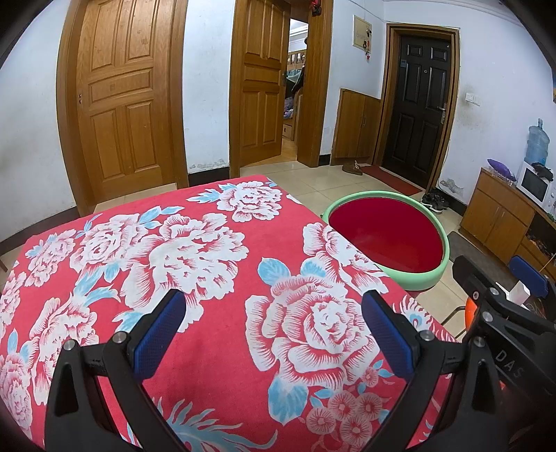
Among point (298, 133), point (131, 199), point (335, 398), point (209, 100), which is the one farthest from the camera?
point (298, 133)

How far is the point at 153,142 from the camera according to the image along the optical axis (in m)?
1.402

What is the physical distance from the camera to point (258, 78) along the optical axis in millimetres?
1665

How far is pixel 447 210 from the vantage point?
1633 millimetres

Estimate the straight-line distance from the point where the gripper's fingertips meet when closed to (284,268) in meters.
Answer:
0.090

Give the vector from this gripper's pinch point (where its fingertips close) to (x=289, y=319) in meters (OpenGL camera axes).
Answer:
(0.013, -0.041, -0.039)

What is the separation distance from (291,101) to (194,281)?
3799 millimetres

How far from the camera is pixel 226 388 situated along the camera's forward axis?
11.6 centimetres

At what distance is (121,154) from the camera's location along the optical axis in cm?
130.2

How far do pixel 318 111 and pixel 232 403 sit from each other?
7.175ft

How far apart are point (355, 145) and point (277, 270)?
249.0cm

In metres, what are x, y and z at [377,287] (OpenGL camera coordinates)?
(0.106, -0.060, -0.199)

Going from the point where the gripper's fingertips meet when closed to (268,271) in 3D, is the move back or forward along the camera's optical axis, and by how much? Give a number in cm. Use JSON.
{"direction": "forward", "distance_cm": 8.5}

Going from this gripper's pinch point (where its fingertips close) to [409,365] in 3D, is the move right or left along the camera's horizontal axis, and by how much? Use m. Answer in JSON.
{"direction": "right", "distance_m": 0.047}

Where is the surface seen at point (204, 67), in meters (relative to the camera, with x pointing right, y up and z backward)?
(-0.496, 1.144, -1.128)

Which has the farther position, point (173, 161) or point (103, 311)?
point (173, 161)

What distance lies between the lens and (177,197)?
0.338m

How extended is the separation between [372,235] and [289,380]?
41.3 centimetres

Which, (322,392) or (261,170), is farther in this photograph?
(261,170)

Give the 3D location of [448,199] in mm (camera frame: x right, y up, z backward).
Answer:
(1854, 333, -1718)

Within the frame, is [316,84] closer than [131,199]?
No

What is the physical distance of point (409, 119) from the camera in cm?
193.5

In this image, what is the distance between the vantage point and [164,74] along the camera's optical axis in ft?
3.692

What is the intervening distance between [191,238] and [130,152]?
5.391 feet

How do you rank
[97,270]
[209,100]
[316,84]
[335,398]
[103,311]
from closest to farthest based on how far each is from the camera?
[335,398] → [103,311] → [97,270] → [209,100] → [316,84]

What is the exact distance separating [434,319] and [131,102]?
190.9cm

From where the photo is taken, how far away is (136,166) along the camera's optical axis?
143.0 cm
